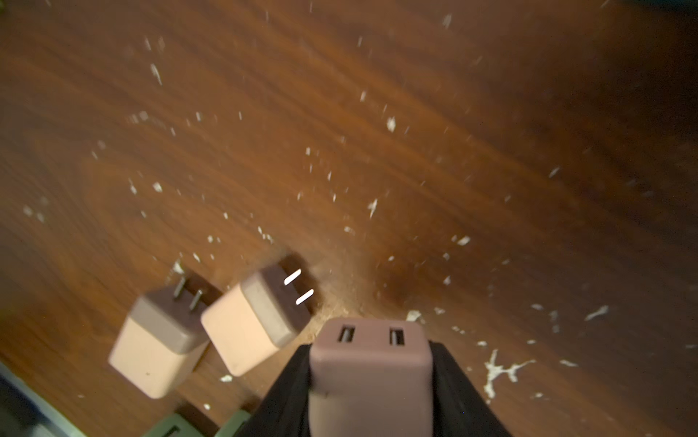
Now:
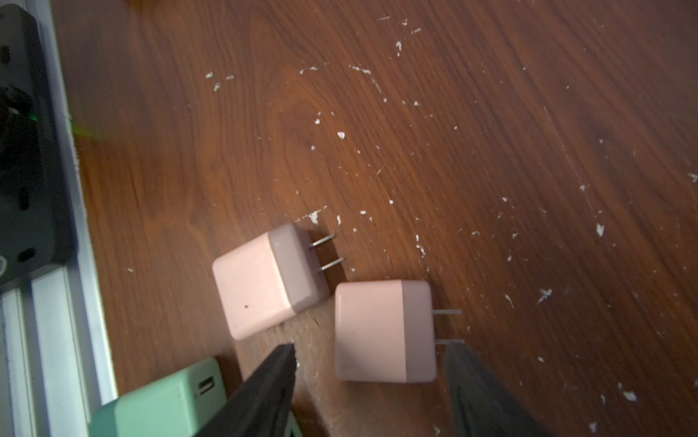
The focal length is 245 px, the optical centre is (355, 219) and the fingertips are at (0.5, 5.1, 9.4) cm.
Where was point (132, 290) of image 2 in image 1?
[91, 408]
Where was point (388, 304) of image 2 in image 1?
[239, 306]
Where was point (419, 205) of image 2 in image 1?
[248, 203]
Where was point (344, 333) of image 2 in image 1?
[220, 346]
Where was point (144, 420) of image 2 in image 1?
out of view
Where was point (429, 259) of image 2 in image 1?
[277, 241]
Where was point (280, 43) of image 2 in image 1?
[60, 140]
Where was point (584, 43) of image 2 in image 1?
out of view
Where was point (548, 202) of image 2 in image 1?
[343, 129]
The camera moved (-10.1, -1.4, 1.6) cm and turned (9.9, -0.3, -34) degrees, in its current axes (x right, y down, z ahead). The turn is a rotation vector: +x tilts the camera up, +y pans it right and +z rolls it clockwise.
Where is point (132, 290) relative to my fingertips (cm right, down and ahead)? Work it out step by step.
In image 1: (91, 408)
Lens distortion: small, but non-square pixels can throw off triangulation
Depth ≈ 14.7 cm
Right of the camera ≈ -13.5 cm
Down from the camera ≈ 4.0 cm
Offset = (right, down, depth) - fingertips = (-13.5, 4.0, 14.7) - (0.5, 5.1, 9.4) = (-14.0, -1.1, 5.3) cm
If I closed now, would that point be between the fingertips? no
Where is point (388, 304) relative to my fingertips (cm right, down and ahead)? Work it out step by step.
In image 1: (239, 306)
Lens distortion: small
Without the rotation = (239, 306) rotated by (-9.9, 0.3, 34) degrees = (192, 268)
Disparity in x = 192 - 388 = -196 px
Pixels from centre = 192 - 355 = -163 px
Depth = (focal length × move right - pixels from centre × move ahead) / disparity = (245 × (-10.1) - (-163) × 1.6) / (-196) = (-2474.5 - (-260.8)) / (-196) = -2213.7 / (-196) = 11.3 cm
Right of the camera ≈ 1.5 cm
Down from the camera ≈ 3.7 cm
Offset = (right, down, depth) - fingertips = (1.5, 3.7, 11.3) - (0.5, 5.1, 9.4) = (1.0, -1.4, 1.9) cm
If I closed now, would that point be between the fingertips? no
